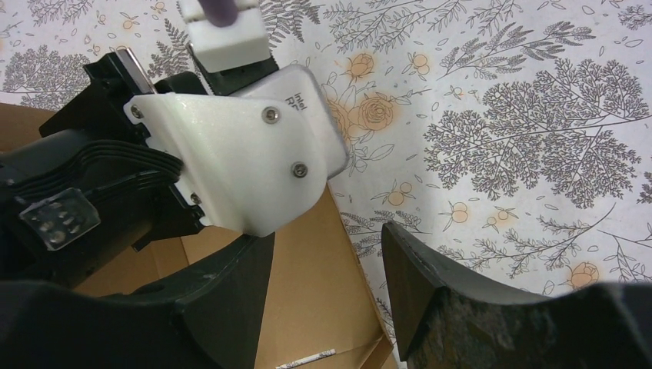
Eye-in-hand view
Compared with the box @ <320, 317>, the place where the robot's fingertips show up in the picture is higher.
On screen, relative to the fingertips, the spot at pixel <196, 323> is lower.
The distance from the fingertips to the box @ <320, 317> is 5 inches.
